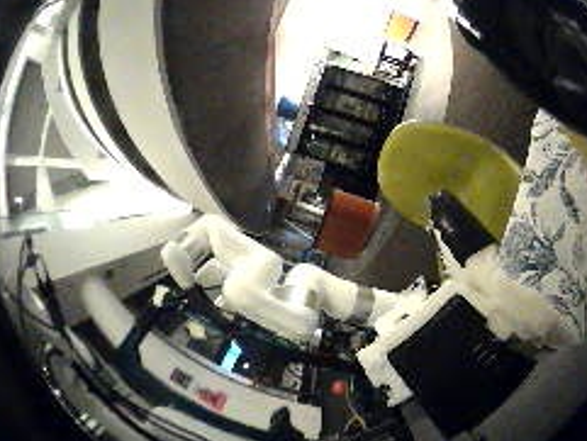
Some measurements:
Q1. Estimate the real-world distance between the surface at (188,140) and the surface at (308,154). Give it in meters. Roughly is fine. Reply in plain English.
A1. The estimated distance from the surface at (308,154) to the surface at (188,140) is 2.3 m.

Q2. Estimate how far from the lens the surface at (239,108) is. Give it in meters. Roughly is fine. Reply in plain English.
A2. In this image, the depth of the surface at (239,108) is roughly 2.2 m.

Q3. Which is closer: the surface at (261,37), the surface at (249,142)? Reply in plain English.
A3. Of the surface at (261,37) and the surface at (249,142), the shallower in depth is the surface at (261,37).

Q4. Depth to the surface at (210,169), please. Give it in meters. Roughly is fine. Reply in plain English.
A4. Measured from the camera, the surface at (210,169) is 2.4 m away.

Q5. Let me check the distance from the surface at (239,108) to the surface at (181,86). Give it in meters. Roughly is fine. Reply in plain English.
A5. Going straight from the surface at (239,108) to the surface at (181,86) covers 1.0 m.

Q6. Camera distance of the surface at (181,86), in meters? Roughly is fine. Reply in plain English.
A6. The range from the camera to the surface at (181,86) is 1.3 m.

